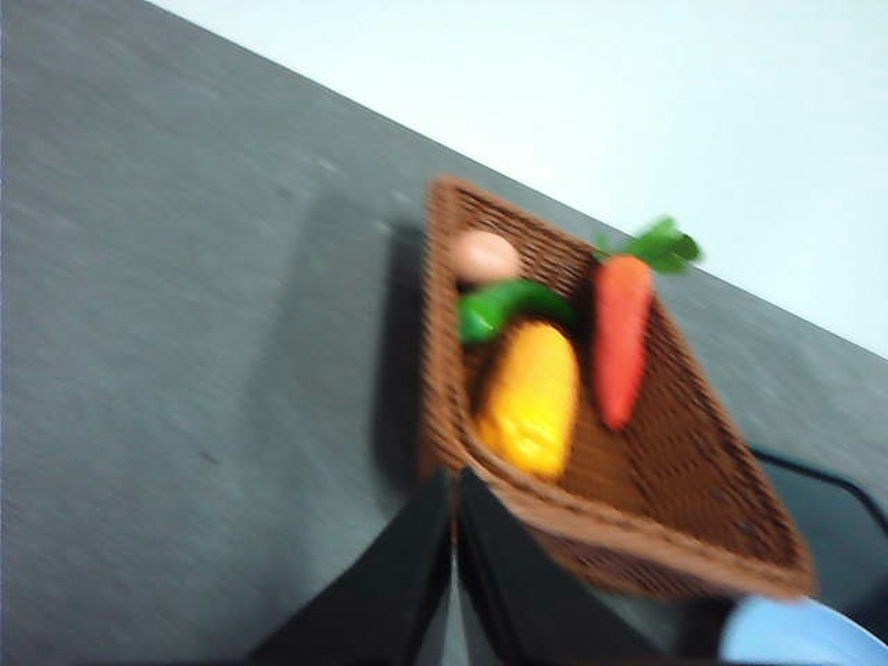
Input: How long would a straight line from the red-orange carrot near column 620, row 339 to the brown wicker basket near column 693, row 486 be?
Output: 114 mm
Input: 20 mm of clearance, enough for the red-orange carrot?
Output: No
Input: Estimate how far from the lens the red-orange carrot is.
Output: 425 mm
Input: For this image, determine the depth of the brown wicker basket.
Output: 347 mm
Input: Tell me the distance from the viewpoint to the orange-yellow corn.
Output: 294 mm
